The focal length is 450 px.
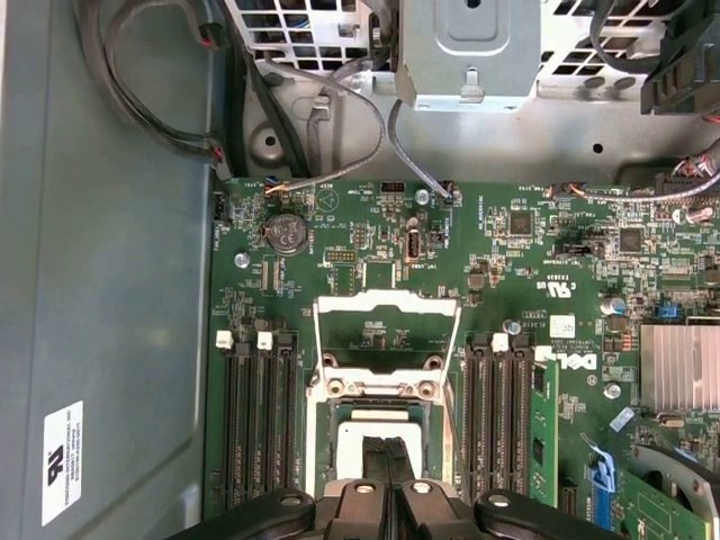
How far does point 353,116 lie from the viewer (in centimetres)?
25.4

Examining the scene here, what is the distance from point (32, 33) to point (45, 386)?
91mm

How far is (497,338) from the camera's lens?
214mm

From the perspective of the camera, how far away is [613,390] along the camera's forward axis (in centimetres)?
22.8

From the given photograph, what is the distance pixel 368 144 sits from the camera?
0.829ft

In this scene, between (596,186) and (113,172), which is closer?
(113,172)

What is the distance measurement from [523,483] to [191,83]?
10.07 inches

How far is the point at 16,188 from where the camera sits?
107 millimetres

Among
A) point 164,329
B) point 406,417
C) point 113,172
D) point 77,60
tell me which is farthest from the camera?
point 406,417

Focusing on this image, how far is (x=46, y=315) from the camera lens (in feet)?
0.39

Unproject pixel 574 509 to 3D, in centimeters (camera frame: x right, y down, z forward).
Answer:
(10.7, 11.7, 22.0)

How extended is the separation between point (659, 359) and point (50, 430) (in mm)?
255

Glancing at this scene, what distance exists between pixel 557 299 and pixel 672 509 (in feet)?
0.33

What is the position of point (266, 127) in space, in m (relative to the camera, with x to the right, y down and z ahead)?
(-0.054, -0.084, 0.253)

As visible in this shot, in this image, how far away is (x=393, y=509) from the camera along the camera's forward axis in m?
0.11

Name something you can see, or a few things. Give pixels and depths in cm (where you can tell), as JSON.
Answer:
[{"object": "cpu cover", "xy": [388, 300]}, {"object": "green motherboard", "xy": [540, 259], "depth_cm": 23.3}]

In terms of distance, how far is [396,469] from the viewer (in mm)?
130
